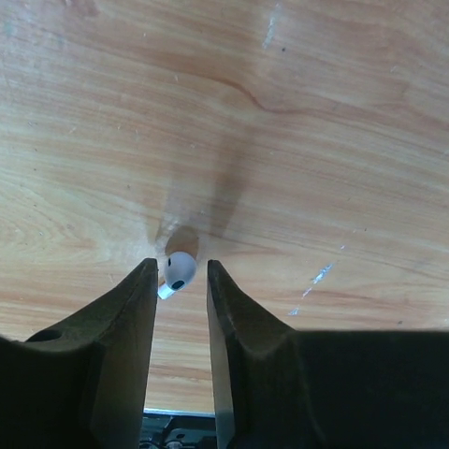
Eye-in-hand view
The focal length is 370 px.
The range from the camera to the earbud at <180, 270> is 0.148 m.
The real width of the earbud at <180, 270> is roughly 0.011 m.
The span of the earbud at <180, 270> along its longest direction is 0.017 m.
